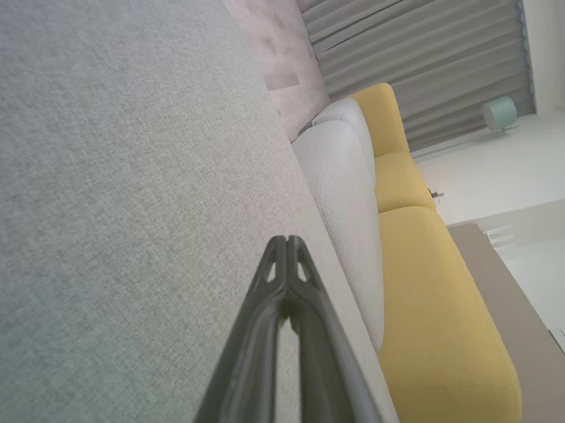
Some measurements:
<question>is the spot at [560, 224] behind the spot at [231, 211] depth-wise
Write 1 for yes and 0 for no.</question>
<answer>1</answer>
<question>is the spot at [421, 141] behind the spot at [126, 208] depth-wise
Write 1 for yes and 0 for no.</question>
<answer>1</answer>
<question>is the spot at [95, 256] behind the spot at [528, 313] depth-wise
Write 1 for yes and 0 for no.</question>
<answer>0</answer>
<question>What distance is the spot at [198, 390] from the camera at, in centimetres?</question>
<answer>14.6 centimetres</answer>
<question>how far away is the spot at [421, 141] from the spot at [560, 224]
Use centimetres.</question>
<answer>202.3 centimetres</answer>
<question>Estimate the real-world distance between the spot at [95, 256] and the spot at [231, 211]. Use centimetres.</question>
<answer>10.9 centimetres</answer>
